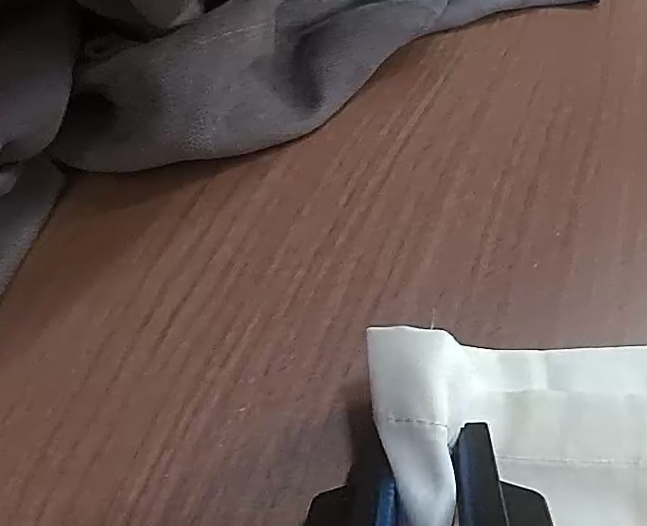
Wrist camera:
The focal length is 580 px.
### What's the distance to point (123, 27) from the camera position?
6 inches.

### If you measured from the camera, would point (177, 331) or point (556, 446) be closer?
Point (556, 446).

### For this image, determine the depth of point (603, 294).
5 inches.

